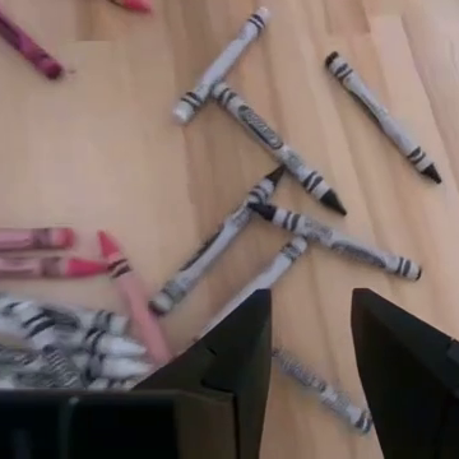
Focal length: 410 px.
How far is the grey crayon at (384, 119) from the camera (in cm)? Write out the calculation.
Physical span ≈ 9.2 cm
Edge pixels: (328, 55), (440, 182)
Span in pixels = √((440 - 328)² + (182 - 55)²) = 169 px
Distance = focal length · physical span / span in pixels = 410 · 9.2 / 169 = 22.3 cm
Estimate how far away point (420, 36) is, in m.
0.250
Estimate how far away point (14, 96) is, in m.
0.192
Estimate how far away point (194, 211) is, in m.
0.195
